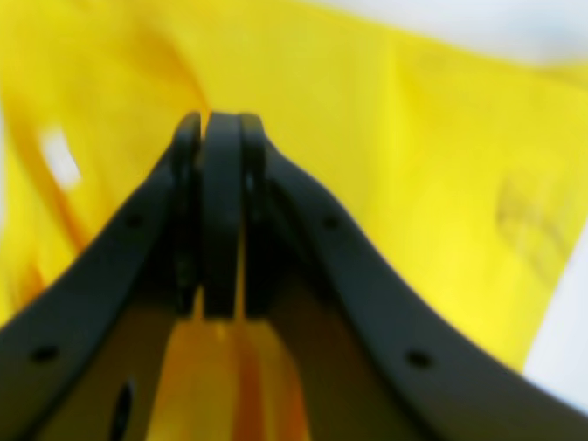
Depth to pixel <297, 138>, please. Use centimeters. ~20 cm.
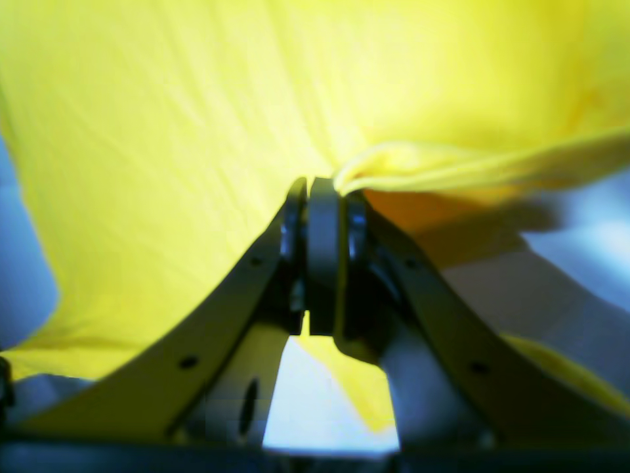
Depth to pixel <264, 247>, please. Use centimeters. ~9 cm.
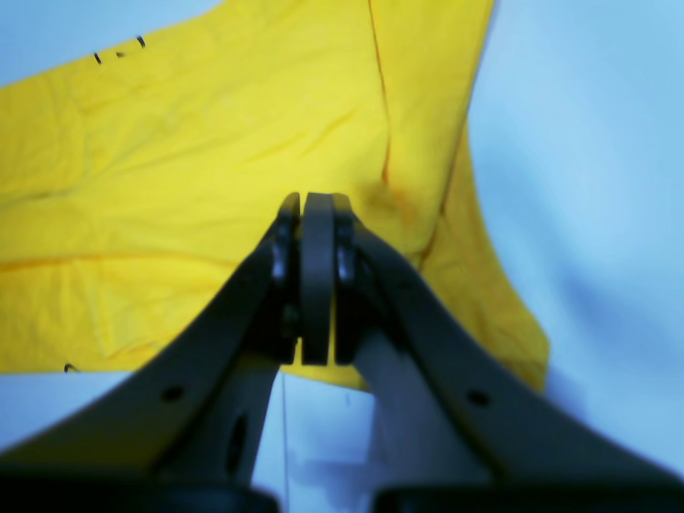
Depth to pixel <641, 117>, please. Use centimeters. ~17 cm.
